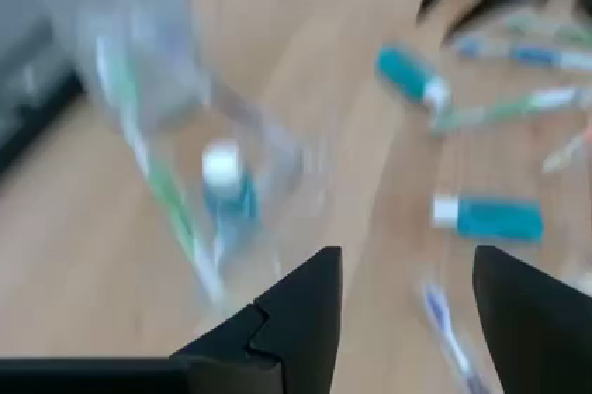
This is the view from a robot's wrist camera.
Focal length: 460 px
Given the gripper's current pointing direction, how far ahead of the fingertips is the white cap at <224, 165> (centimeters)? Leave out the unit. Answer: 17.3
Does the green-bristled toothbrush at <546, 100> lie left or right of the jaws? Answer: right
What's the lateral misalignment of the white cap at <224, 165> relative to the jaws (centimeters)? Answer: 9.7 to the left
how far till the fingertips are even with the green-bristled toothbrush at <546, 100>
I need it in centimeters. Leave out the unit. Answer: 37.5
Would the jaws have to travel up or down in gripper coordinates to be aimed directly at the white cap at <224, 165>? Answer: down
